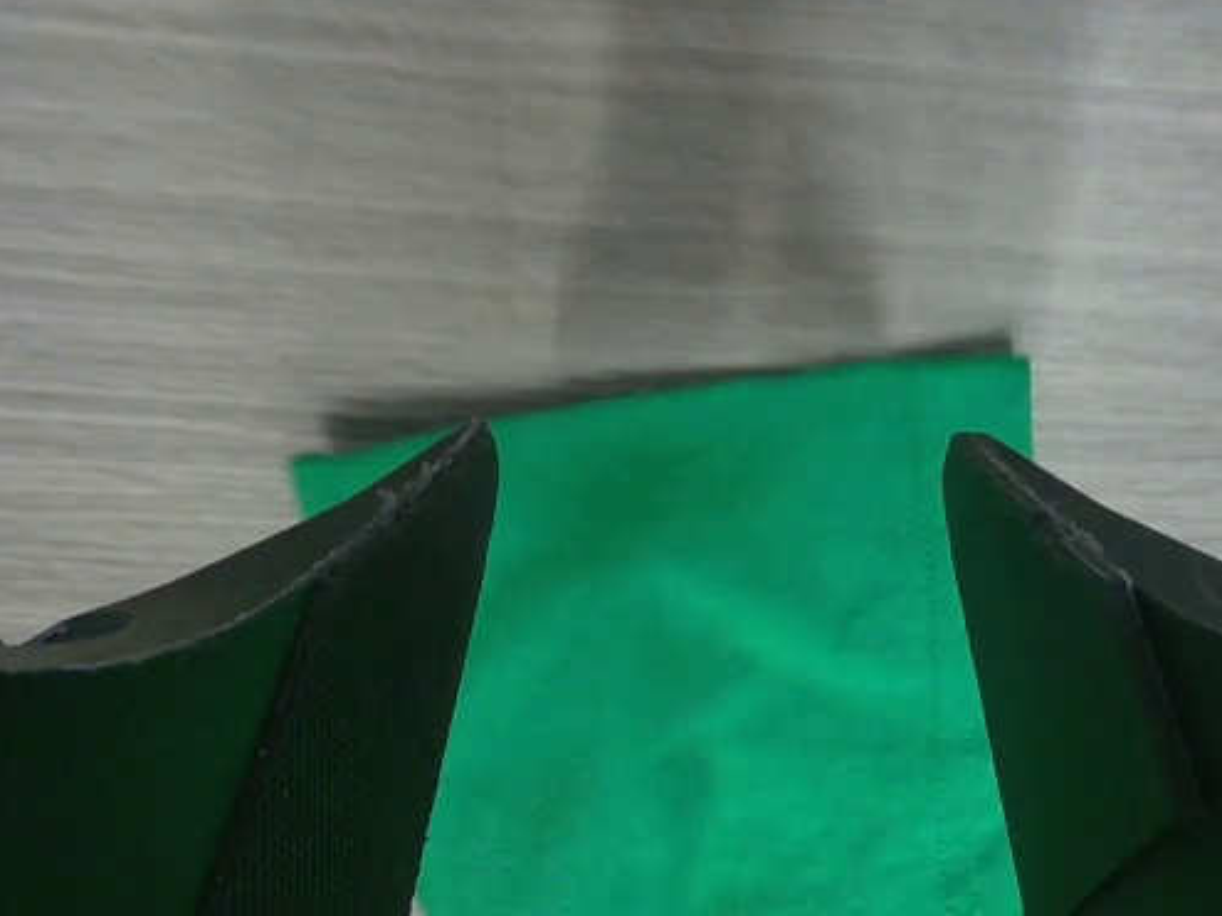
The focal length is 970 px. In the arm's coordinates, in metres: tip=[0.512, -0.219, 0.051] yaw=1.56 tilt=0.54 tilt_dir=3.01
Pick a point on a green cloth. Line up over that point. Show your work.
Green cloth: at (717, 704)
Where the gripper would land: (718, 378)
Error right in the picture ≈ -0.001 m
Error up in the picture ≈ -0.069 m
Picture right, in the arm's axes = (cos(yaw), sin(yaw)) = (cos(1.56), sin(1.56)) = (0.011, 1.000)
Picture up, in the arm's axes = (-sin(yaw), cos(yaw)) = (-1.000, 0.011)
Move = error right × picture right + error up × picture up = -0.001 × (0.011, 1.000) + (-0.069) × (-1.000, 0.011) = (0.069, -0.002) m
New position = tip + move = (0.512, -0.219) + (0.069, -0.002) = (0.581, -0.221) m
Distance to move = √(0.069² + (-0.002)²) = 0.069 m
Lined up before the move (within 0.02 m)? 0.069 ≥ 0.02, so no
